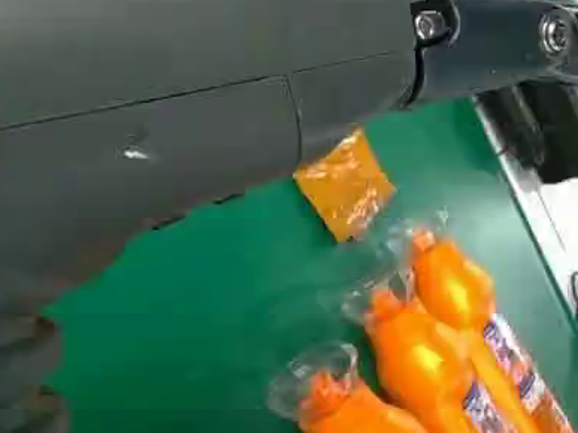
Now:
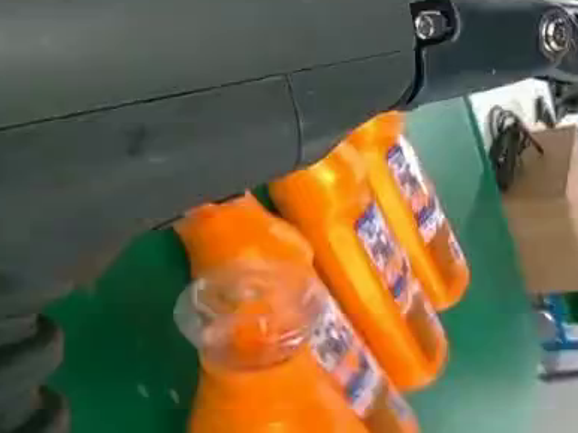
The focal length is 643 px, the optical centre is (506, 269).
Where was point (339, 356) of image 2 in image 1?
out of view
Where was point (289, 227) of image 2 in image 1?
[404, 412]
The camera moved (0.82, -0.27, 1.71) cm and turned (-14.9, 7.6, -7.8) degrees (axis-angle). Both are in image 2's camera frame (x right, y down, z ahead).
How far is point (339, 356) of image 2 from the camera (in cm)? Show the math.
Match in image 1: out of view, so can't triangulate
Depth by eye: about 43.3 cm
